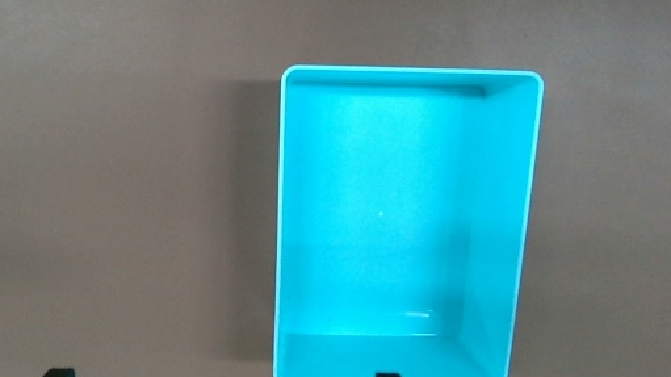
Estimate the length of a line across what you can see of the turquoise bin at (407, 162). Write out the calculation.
Physical size ≈ 25.3 cm
Edges: (278, 225), (525, 232)
Size in the image = √((525 - 278)² + (232 - 225)²) = 247 px
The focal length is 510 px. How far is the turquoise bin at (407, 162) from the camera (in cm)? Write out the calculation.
Depth = focal length · physical size / size in the image = 510 · 25.3 / 247 = 52.2 cm
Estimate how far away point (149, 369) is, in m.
0.615
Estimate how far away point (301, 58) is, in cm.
55.0
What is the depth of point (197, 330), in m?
0.606
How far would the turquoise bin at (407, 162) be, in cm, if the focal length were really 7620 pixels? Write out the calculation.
Depth = focal length · physical size / size in the image = 7620 · 25.3 / 247 = 780.5 cm
